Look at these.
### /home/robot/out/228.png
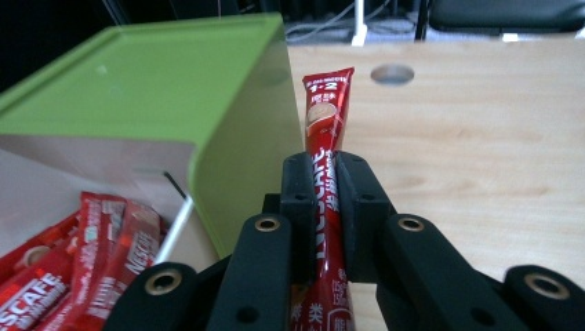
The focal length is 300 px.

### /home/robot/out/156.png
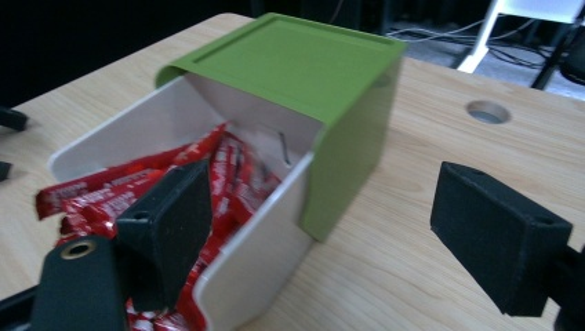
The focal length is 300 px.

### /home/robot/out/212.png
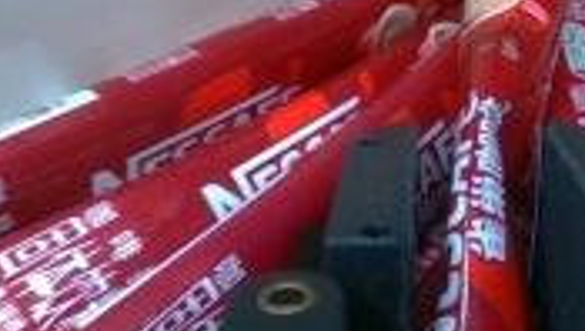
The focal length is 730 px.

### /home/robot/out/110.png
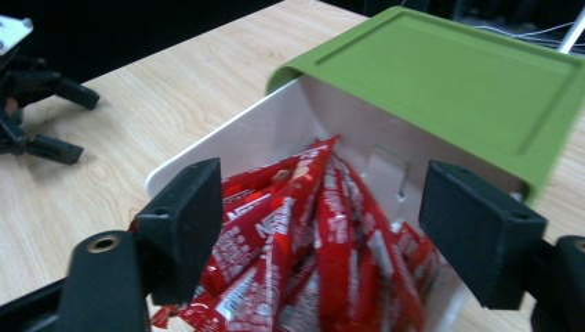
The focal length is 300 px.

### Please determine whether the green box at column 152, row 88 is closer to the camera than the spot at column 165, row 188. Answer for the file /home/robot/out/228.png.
Yes.

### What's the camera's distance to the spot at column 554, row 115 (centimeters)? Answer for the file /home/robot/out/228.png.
27.0

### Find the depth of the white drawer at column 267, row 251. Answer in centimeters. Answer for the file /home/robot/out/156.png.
17.0

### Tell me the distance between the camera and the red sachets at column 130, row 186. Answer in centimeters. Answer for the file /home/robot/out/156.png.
20.0

